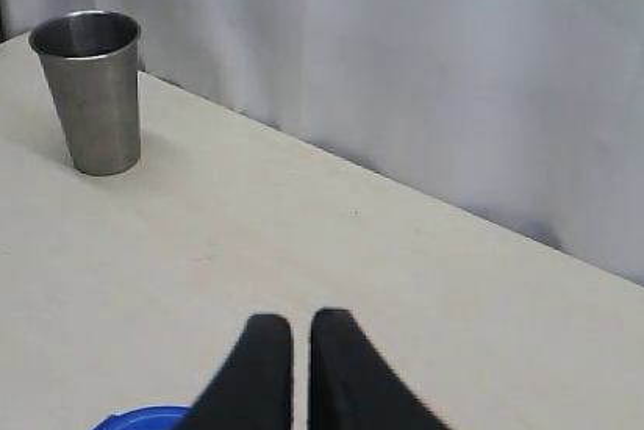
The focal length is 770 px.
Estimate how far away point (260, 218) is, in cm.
64.1
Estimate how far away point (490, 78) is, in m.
0.585
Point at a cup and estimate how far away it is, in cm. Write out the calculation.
Location: (91, 89)
Opposite edges: (85, 11), (85, 174)
Size in the image = 174 - 11 = 163 px
Actual size ~ 14.2 cm
Distance from the camera = focal length * actual size / size in the image = 770 * 14.2 / 163 = 67.1 cm
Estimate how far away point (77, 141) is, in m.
0.665
